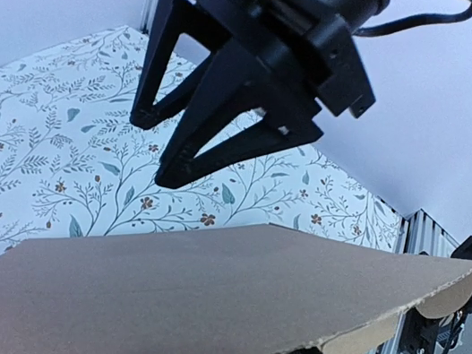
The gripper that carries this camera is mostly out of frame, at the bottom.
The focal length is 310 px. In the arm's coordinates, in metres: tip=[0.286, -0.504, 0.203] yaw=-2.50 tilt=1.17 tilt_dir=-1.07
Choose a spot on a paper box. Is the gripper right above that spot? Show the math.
Paper box: at (145, 318)
Where the gripper would land: (220, 336)
Gap right in the picture ≈ -0.026 m
Gap up in the picture ≈ 0.002 m
Picture right, in the arm's axes = (cos(yaw), sin(yaw)) = (cos(-2.50), sin(-2.50)) = (-0.801, -0.598)
Picture up, in the arm's axes = (-sin(yaw), cos(yaw)) = (0.598, -0.801)
Move = gap right × picture right + gap up × picture up = -0.026 × (-0.801, -0.598) + 0.002 × (0.598, -0.801) = (0.022, 0.014) m
New position = tip + move = (0.286, -0.504) + (0.022, 0.014) = (0.308, -0.490) m
Length of the move = √(0.022² + 0.014²) = 0.026 m
Lined up (within 0.02 m)? 0.026 ≥ 0.02, so no
